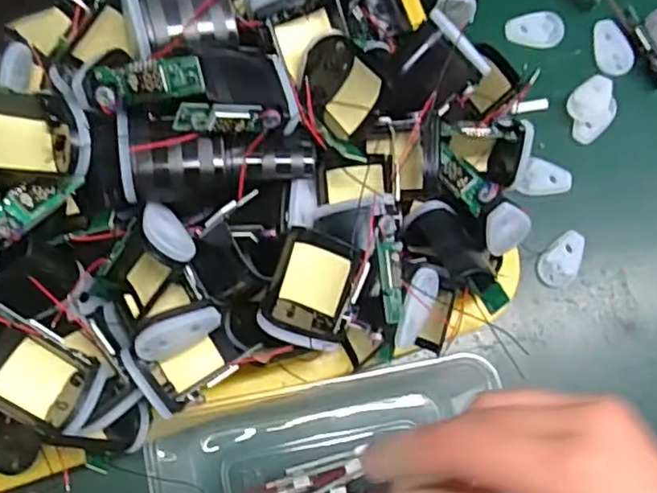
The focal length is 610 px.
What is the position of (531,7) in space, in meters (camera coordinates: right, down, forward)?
(0.124, -0.144, 0.409)

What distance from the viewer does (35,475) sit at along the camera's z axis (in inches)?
10.95

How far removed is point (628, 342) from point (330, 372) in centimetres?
18.2

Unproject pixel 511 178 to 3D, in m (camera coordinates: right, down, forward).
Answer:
(0.092, -0.033, 0.325)

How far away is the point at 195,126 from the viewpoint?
0.238 metres

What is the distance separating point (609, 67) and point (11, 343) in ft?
1.217

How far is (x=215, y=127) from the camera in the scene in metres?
0.241

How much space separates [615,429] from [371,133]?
15.9cm

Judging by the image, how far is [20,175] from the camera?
234 mm

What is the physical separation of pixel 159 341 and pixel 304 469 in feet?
0.390

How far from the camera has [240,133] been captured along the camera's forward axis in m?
0.248

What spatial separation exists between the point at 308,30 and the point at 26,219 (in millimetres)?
143

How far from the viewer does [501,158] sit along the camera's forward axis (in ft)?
1.086

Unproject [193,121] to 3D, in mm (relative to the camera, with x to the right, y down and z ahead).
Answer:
(-51, -45, 236)

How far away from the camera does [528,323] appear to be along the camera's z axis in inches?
14.07

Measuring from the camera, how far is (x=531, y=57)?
0.401 meters

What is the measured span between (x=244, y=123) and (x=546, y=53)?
0.237 metres

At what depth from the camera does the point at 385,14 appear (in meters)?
0.331
